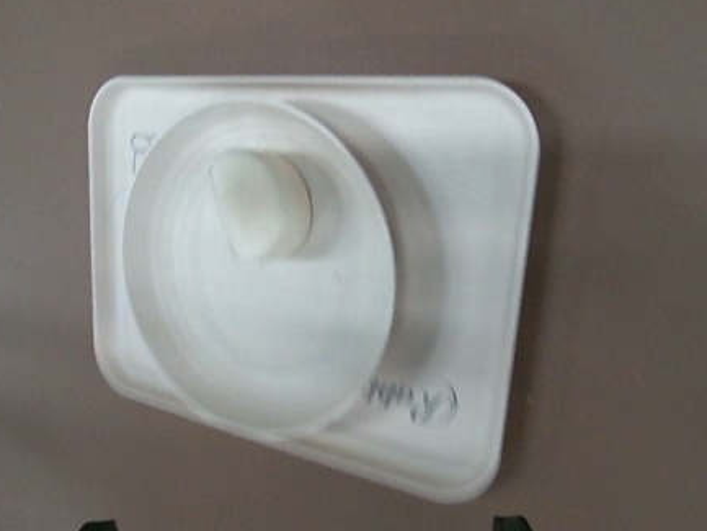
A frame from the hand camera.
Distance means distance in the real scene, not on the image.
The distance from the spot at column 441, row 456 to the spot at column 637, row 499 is 10.1 cm.
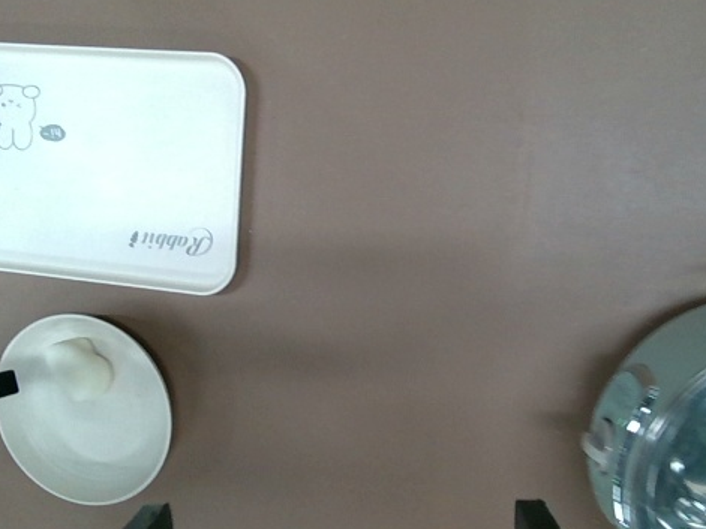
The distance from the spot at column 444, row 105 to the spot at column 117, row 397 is 43.1 cm.
